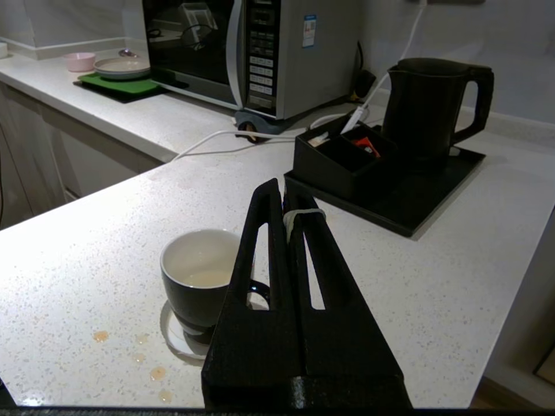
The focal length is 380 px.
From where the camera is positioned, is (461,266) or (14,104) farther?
(14,104)

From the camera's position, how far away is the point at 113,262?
48.6 cm

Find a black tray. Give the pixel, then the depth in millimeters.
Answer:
(399, 199), 642 millimeters

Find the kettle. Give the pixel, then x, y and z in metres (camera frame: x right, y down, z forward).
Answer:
(425, 110), at (0.256, -0.169, 0.677)

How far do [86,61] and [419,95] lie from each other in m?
1.16

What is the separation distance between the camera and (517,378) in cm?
112.0

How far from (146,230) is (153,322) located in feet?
0.57

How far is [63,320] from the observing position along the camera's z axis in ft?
1.33

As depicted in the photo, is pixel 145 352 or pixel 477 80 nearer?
pixel 145 352

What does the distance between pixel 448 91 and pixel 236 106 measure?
46.8cm

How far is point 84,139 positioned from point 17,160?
696 mm

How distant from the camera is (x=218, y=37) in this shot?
0.87 m

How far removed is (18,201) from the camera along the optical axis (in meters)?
1.62

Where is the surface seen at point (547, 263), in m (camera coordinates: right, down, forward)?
(0.643, 0.134, 0.940)

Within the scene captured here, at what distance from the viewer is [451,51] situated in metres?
0.92

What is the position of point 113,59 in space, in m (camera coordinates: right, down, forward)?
(-0.558, -0.503, 1.245)

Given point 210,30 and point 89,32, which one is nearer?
point 210,30

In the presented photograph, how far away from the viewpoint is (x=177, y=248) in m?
0.38

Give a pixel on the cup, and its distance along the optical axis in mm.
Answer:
(199,277), 387 mm

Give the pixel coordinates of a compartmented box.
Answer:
[341, 159]

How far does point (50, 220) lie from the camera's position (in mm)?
552

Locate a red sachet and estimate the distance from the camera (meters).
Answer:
[367, 147], 0.702 meters
